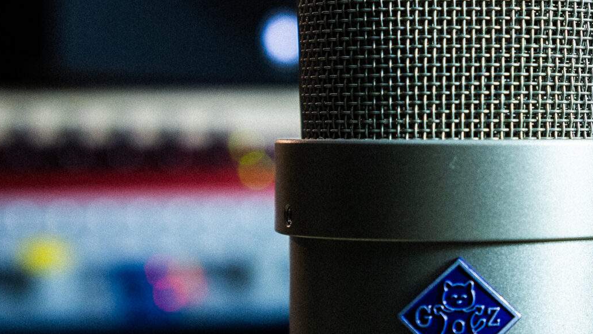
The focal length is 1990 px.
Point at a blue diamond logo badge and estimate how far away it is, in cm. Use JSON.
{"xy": [459, 317], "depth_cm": 28.4}
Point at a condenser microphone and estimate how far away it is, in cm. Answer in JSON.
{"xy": [469, 130], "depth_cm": 28.7}
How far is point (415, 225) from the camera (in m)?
0.28
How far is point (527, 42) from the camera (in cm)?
28.5
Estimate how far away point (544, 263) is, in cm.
28.6
